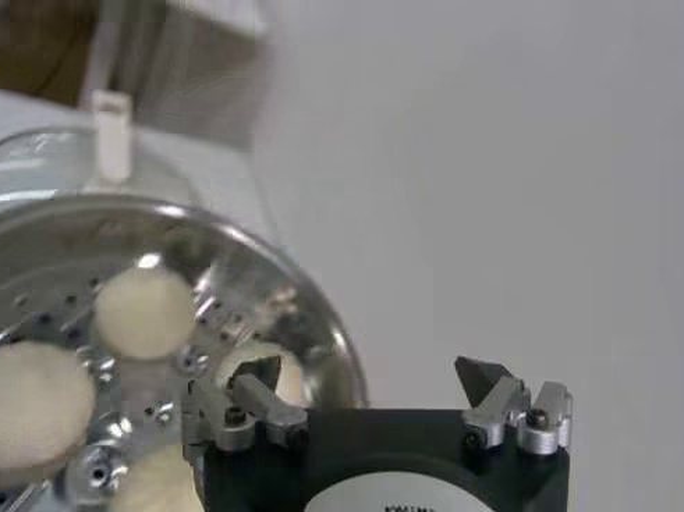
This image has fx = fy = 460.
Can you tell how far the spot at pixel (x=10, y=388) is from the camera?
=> Approx. 266 mm.
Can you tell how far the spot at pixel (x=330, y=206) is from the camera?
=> Approx. 626 mm.
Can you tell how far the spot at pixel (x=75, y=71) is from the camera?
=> Approx. 1500 mm.
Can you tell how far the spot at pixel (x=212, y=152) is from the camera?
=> Approx. 839 mm.
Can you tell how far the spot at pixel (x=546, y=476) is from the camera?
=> Approx. 137 mm.
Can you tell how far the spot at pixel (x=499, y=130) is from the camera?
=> Approx. 427 mm.
